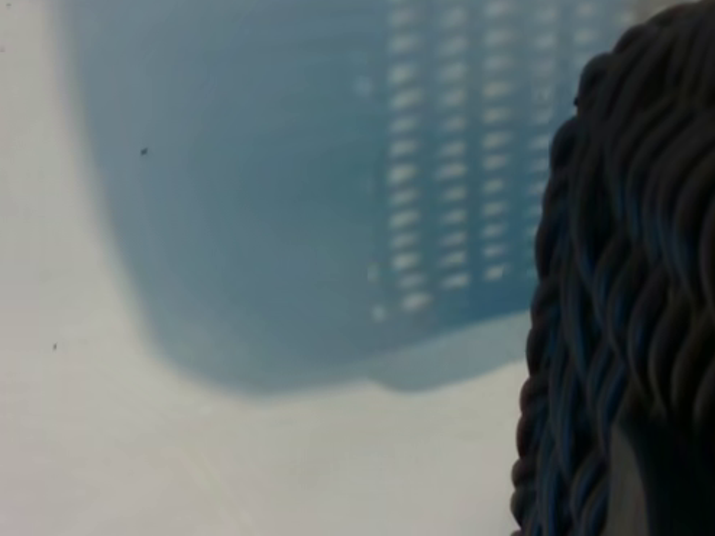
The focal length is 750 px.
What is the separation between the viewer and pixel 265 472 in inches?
9.09

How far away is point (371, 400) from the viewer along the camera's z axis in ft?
0.77

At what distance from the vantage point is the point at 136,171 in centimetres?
17.2

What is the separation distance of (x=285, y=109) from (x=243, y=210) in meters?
0.03

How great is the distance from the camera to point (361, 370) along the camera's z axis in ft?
0.75

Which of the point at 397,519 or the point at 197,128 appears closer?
the point at 197,128

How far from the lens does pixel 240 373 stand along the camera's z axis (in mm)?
210

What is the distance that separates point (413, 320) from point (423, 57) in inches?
3.14

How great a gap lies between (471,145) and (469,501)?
0.451 ft

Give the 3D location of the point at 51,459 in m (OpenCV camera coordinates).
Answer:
(-0.078, 0.049, 0.199)

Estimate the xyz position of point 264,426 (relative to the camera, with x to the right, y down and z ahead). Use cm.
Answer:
(-2.7, 4.6, 22.2)

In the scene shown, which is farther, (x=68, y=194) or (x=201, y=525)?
(x=201, y=525)

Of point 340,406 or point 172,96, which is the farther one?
point 340,406

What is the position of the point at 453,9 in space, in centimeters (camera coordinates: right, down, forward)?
(2.4, -6.4, 18.3)

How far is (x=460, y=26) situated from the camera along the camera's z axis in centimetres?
18.6

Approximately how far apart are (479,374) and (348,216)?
8.0cm

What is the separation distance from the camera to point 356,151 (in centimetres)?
19.2

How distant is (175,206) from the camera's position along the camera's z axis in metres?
0.18

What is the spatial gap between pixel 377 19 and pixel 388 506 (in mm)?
162

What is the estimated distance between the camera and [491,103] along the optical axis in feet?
0.66

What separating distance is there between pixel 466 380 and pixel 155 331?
0.10 metres
